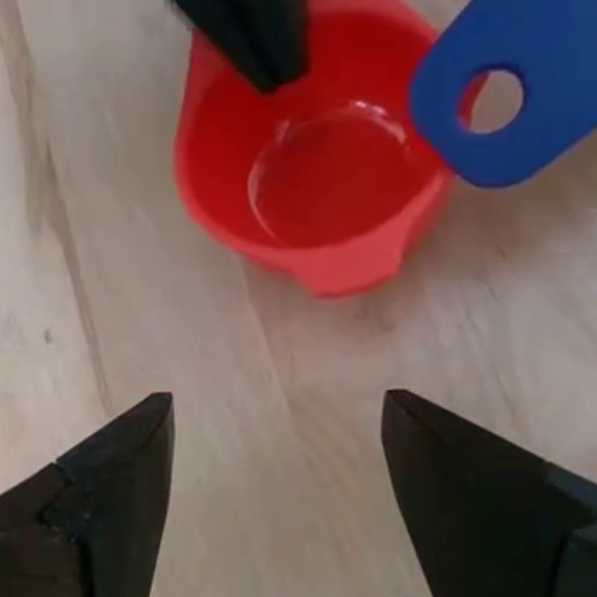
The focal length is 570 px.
fingertip line-up move for the red cup at (314, 180) = right by 12 mm, up by 38 mm
the red cup at (314, 180) depth from viewpoint = 139 mm
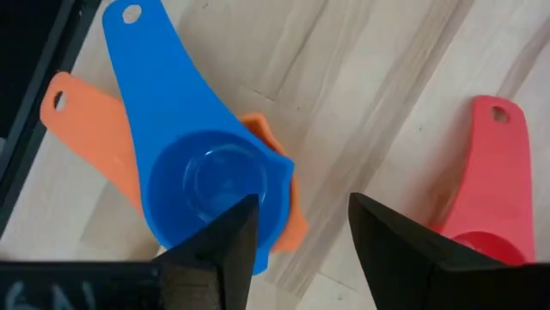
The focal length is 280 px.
fingertip line-up move for the orange cup = left by 101 mm, up by 24 mm
the orange cup depth from viewpoint = 134 mm
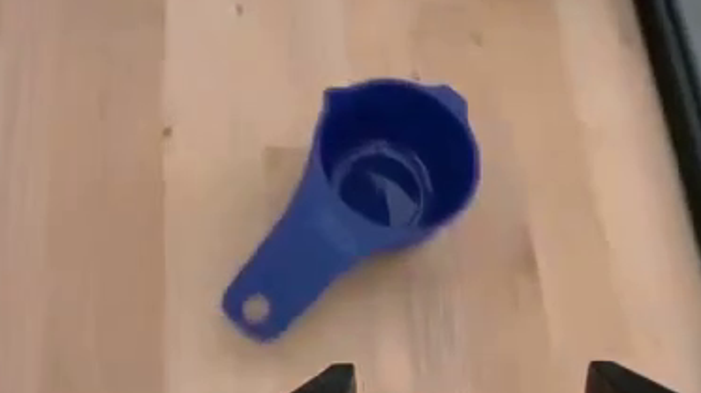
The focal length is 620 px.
the dark blue measuring cup depth from viewpoint = 304 mm
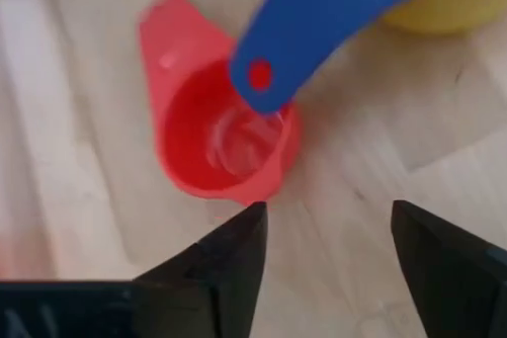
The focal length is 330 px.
the yellow cup at (468, 2) depth from viewpoint = 117 mm
